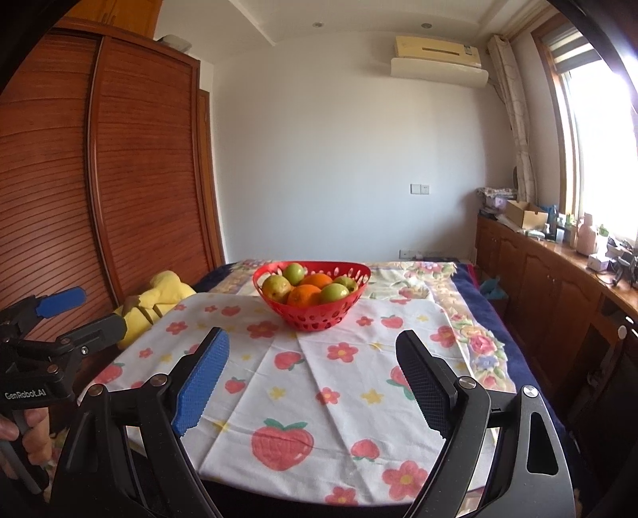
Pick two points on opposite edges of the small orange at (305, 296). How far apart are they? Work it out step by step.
Physical size ≈ 5.7 cm
Opposite edges: (288, 296), (319, 296)
Size in pixels = 319 - 288 = 31 px
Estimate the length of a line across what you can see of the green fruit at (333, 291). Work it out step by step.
Physical size ≈ 4.9 cm
Opposite edges: (320, 297), (345, 287)
Size in pixels = sqrt((345 - 320)^2 + (297 - 287)^2) = 27 px
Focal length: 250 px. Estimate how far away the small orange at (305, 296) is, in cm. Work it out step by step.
Depth = focal length * physical size / size in pixels = 250 * 5.7 / 31 = 46.0 cm
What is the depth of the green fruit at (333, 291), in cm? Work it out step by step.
Depth = focal length * physical size / size in pixels = 250 * 4.9 / 27 = 45.4 cm
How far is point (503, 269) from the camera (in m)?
1.44
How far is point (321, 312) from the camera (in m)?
0.42
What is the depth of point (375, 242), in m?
2.19
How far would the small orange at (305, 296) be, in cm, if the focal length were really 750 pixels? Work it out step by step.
Depth = focal length * physical size / size in pixels = 750 * 5.7 / 31 = 137.9 cm
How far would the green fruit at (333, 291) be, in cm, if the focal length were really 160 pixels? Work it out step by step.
Depth = focal length * physical size / size in pixels = 160 * 4.9 / 27 = 29.0 cm
